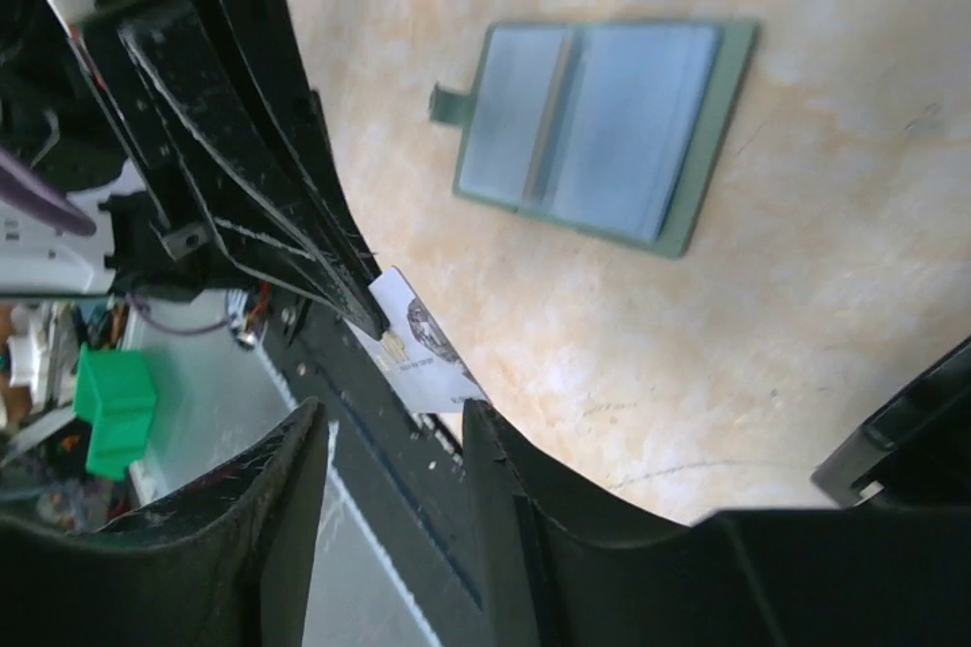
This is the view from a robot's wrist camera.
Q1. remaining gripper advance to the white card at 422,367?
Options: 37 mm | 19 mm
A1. 37 mm

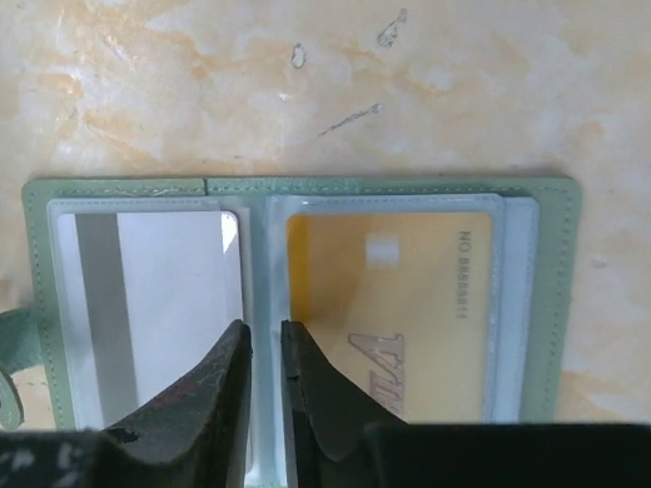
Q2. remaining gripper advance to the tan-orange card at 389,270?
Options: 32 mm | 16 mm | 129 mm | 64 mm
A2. 16 mm

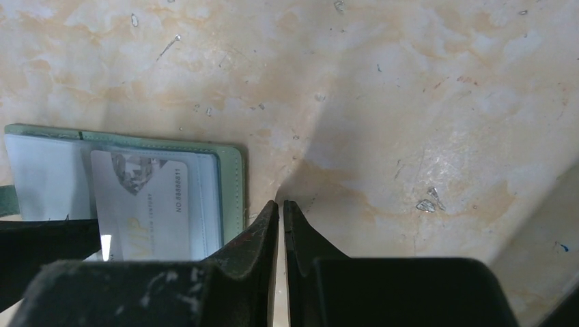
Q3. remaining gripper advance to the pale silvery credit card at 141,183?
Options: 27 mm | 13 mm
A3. 13 mm

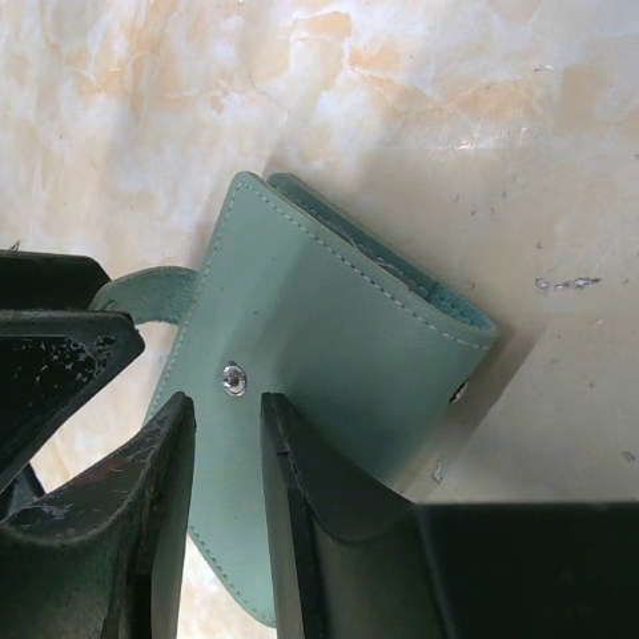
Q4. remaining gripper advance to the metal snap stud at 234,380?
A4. 10 mm

